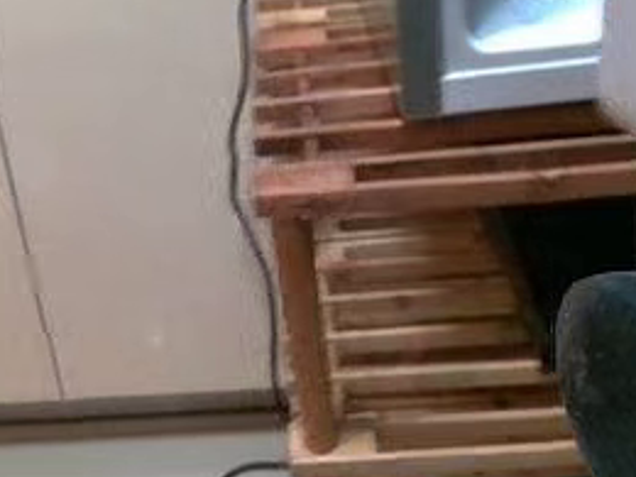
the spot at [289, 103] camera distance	611 mm
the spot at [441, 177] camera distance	508 mm
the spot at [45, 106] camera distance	986 mm
